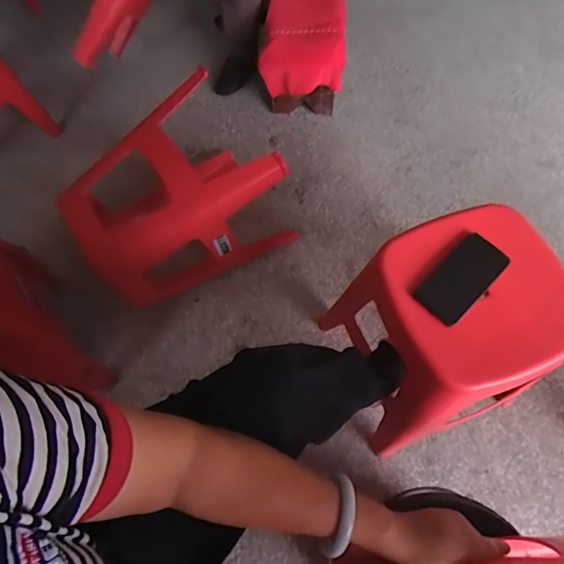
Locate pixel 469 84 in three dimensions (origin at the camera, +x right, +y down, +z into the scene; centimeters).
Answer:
(60.6, -63.5, 140.9)

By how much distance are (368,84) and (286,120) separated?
0.29 m

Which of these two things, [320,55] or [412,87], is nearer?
[320,55]

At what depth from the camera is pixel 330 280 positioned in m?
1.22

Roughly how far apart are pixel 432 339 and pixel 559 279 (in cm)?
22.6

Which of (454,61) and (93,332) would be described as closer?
(93,332)

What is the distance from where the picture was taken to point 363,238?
1.24 m

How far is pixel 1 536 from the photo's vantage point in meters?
0.23

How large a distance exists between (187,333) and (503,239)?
0.79 metres

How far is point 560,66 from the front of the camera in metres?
1.41

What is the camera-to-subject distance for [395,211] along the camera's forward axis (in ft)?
4.19

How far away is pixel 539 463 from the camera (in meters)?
1.00

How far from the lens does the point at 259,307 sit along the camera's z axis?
1217 mm

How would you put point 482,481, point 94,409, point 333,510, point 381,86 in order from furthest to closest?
point 381,86 → point 482,481 → point 333,510 → point 94,409

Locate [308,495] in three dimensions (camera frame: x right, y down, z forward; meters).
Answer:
(0.025, 0.204, 0.417)

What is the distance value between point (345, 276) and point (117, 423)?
0.96 m

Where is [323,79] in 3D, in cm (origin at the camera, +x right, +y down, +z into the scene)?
(11.9, -57.3, 123.6)

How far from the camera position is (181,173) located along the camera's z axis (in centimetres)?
124.7

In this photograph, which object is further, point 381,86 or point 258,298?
point 381,86

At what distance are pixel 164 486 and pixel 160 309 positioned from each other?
782mm

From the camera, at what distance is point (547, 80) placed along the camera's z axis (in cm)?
139.1

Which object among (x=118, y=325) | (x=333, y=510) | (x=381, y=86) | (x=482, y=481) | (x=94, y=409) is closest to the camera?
(x=94, y=409)

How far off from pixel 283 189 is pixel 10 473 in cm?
118.4
